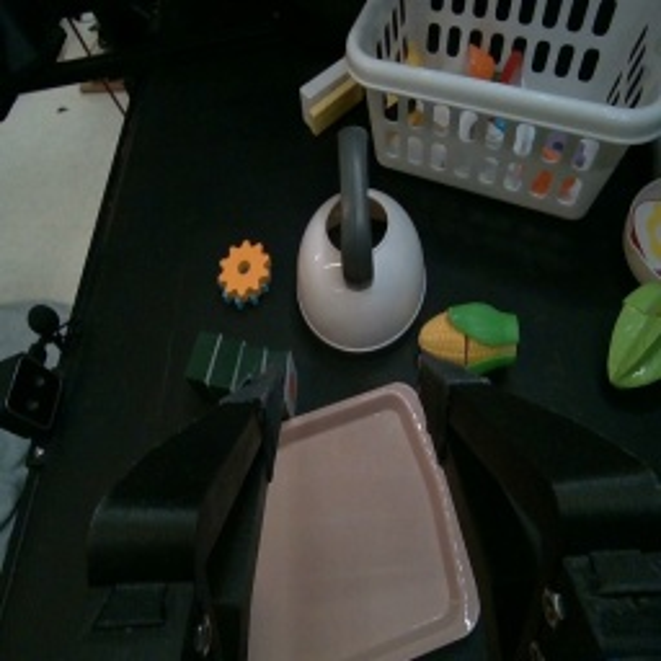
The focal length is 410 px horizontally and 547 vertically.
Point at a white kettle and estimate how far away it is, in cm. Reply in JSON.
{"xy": [360, 267], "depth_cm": 31.7}
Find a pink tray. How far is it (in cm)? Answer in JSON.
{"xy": [375, 530], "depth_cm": 31.2}
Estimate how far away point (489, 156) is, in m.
0.398
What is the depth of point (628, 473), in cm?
7.4
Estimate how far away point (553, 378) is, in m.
0.347
